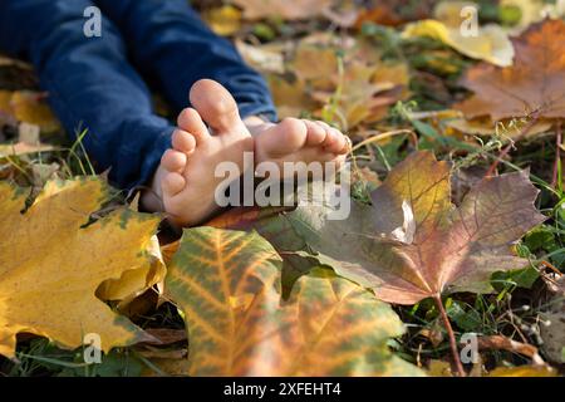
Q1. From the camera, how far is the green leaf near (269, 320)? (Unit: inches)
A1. The green leaf near (269, 320) has a depth from the camera of 24 inches.

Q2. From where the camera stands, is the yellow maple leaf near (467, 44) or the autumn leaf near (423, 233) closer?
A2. Of the yellow maple leaf near (467, 44) and the autumn leaf near (423, 233), the shallower in depth is the autumn leaf.

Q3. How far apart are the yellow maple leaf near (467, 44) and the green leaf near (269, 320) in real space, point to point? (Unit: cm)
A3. A straight line from the yellow maple leaf near (467, 44) to the green leaf near (269, 320) would be 54 centimeters long.

